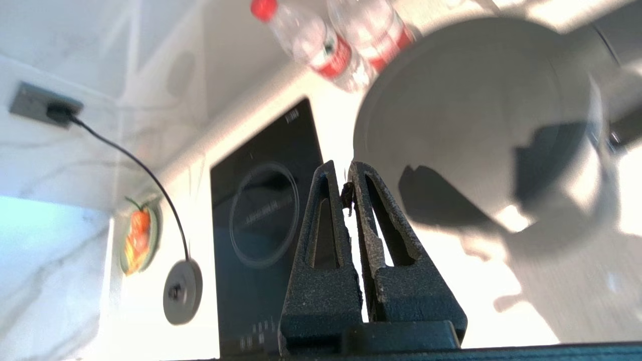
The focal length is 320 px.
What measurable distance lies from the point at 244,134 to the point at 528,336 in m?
0.577

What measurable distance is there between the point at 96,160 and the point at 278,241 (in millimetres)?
528

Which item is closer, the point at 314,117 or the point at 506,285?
the point at 506,285

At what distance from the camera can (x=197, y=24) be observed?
49.9 cm

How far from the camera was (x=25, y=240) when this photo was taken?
0.815 meters

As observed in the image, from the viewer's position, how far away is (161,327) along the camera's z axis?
28.71 inches

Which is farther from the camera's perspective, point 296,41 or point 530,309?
point 296,41

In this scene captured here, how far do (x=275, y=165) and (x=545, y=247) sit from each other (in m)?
0.426

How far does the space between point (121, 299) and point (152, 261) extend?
0.613ft

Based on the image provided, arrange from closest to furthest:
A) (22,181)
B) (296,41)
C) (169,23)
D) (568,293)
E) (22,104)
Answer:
1. (568,293)
2. (296,41)
3. (169,23)
4. (22,104)
5. (22,181)

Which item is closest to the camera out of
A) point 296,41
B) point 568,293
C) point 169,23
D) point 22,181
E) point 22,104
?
point 568,293

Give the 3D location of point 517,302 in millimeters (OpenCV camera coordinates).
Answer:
(191, 118, 313)

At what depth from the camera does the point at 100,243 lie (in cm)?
94.3

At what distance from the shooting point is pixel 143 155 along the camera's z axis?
77.1 centimetres

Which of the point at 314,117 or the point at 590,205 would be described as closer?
the point at 590,205

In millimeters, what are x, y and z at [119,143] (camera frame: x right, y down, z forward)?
(-453, -85, 717)

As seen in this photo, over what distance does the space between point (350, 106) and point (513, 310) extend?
1.140 feet

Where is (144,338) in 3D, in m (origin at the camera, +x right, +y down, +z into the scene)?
(-0.428, 0.377, 0.769)

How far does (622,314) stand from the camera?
265mm

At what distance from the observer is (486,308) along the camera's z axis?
0.328 metres

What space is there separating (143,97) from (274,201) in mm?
323

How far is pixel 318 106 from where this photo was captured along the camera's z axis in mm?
561

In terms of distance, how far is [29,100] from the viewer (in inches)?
22.29
